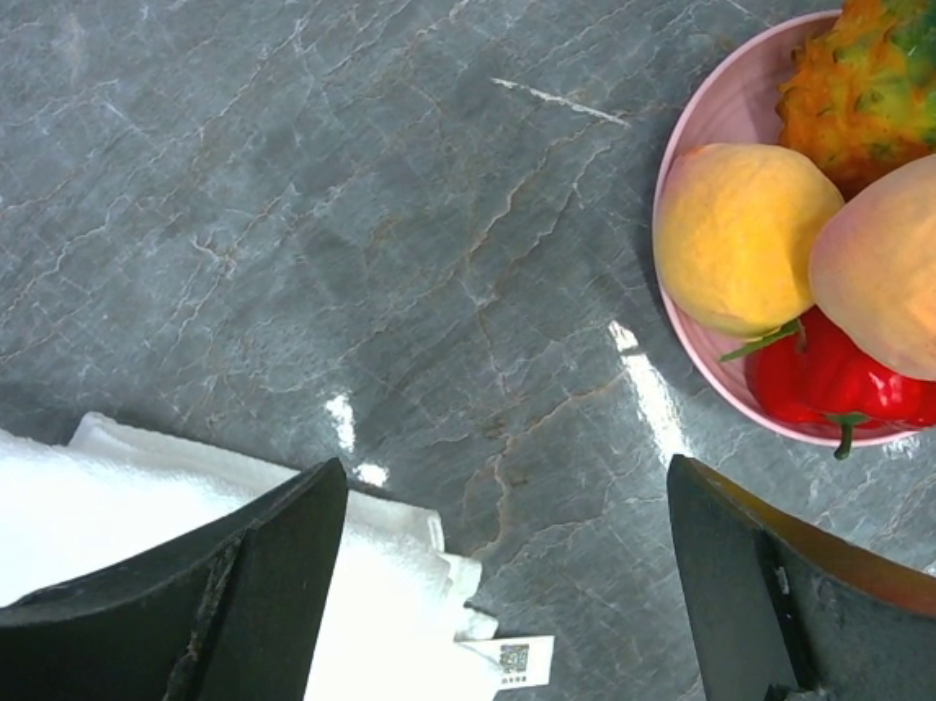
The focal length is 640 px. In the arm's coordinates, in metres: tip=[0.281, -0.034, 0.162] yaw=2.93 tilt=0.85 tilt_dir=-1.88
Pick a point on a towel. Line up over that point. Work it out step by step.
Towel: pixel (396, 687)
Where the gripper would land: (473, 424)
Offset right in the image ≈ -0.035 m
Offset up in the image ≈ -0.101 m
Image right, in the arm's axes = (cos(yaw), sin(yaw)) = (cos(2.93), sin(2.93)) = (-0.978, 0.210)
Image up, in the arm's axes = (-sin(yaw), cos(yaw)) = (-0.210, -0.978)
Move = offset right × image right + offset up × image up = -0.035 × (-0.978, 0.210) + (-0.101) × (-0.210, -0.978) = (0.055, 0.091) m
New position = tip + move = (0.281, -0.034) + (0.055, 0.091) = (0.336, 0.057) m
Length of the move = √(0.055² + 0.091²) = 0.106 m
Lined up already (within 0.02 m)? 0.106 ≥ 0.02, so no
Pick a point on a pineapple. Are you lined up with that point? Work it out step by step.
Pineapple: pixel (907, 80)
Where the gripper would land: (473, 424)
Offset right in the image ≈ 0.145 m
Offset up in the image ≈ 0.123 m
Image right, in the arm's axes = (cos(yaw), sin(yaw)) = (cos(2.93), sin(2.93)) = (-0.978, 0.210)
Image up, in the arm's axes = (-sin(yaw), cos(yaw)) = (-0.210, -0.978)
Move = offset right × image right + offset up × image up = 0.145 × (-0.978, 0.210) + 0.123 × (-0.210, -0.978) = (-0.168, -0.090) m
New position = tip + move = (0.281, -0.034) + (-0.168, -0.090) = (0.113, -0.124) m
Length of the move = √((-0.168)² + (-0.090)²) = 0.191 m
Lined up (within 0.02 m)? 0.191 ≥ 0.02, so no
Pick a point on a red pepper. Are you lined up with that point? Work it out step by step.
Red pepper: pixel (809, 376)
Where the gripper would land: (473, 424)
Offset right in the image ≈ 0.138 m
Offset up in the image ≈ 0.021 m
Image right, in the arm's axes = (cos(yaw), sin(yaw)) = (cos(2.93), sin(2.93)) = (-0.978, 0.210)
Image up, in the arm's axes = (-sin(yaw), cos(yaw)) = (-0.210, -0.978)
Move = offset right × image right + offset up × image up = 0.138 × (-0.978, 0.210) + 0.021 × (-0.210, -0.978) = (-0.139, 0.008) m
New position = tip + move = (0.281, -0.034) + (-0.139, 0.008) = (0.142, -0.026) m
Length of the move = √((-0.139)² + 0.008²) = 0.139 m
Lined up (within 0.02 m)? 0.139 ≥ 0.02, so no
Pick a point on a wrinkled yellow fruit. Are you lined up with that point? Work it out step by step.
Wrinkled yellow fruit: pixel (744, 208)
Where the gripper would land: (473, 424)
Offset right in the image ≈ 0.096 m
Offset up in the image ≈ 0.083 m
Image right, in the arm's axes = (cos(yaw), sin(yaw)) = (cos(2.93), sin(2.93)) = (-0.978, 0.210)
Image up, in the arm's axes = (-sin(yaw), cos(yaw)) = (-0.210, -0.978)
Move = offset right × image right + offset up × image up = 0.096 × (-0.978, 0.210) + 0.083 × (-0.210, -0.978) = (-0.111, -0.061) m
New position = tip + move = (0.281, -0.034) + (-0.111, -0.061) = (0.170, -0.095) m
Length of the move = √((-0.111)² + (-0.061)²) = 0.127 m
Lined up (within 0.02 m)? 0.127 ≥ 0.02, so no
